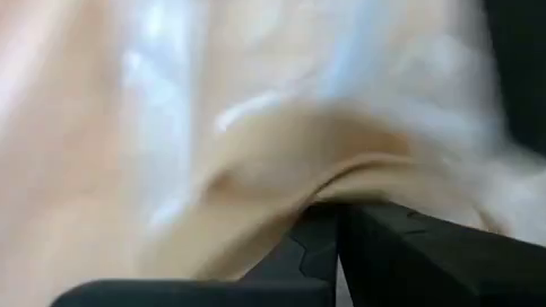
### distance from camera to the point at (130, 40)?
14.0 centimetres

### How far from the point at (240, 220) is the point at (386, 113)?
6.0 centimetres

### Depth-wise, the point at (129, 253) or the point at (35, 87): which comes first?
the point at (129, 253)

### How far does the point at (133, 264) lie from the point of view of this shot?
11.6 centimetres

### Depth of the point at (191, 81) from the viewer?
13.3 centimetres

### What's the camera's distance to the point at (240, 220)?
11.5 centimetres

